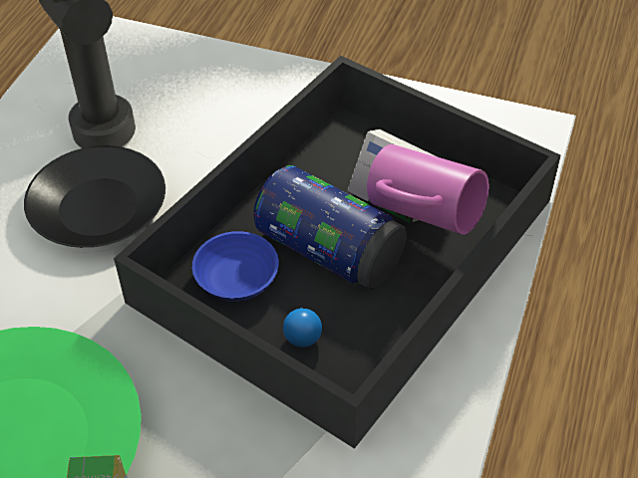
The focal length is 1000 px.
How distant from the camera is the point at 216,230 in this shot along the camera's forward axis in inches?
44.89

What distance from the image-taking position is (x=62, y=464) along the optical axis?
37.28 inches

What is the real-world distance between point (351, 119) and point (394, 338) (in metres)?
0.339

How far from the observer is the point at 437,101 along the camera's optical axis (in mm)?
1174

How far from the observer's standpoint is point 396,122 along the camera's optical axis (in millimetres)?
1232

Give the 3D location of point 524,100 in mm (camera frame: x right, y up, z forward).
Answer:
(514, 347, 2502)

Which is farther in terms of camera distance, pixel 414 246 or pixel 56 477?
pixel 414 246

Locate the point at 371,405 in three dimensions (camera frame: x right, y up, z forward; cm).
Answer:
(4.9, -15.7, 94.1)

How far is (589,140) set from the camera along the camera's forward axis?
2404 millimetres

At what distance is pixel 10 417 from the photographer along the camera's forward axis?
981 millimetres

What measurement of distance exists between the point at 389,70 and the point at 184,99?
1.360m

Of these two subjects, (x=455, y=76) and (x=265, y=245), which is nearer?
(x=265, y=245)

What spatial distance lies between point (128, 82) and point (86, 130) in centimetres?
13.8

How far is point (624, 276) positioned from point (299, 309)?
1295 mm

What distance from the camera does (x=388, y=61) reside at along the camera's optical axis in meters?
2.606

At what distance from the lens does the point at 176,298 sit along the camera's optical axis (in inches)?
38.90

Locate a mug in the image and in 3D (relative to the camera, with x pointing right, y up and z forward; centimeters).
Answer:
[428, 188], at (11.1, 5.1, 102.3)

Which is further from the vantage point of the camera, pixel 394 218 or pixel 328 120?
pixel 328 120

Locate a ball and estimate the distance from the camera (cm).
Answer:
[302, 328], 100.6 cm
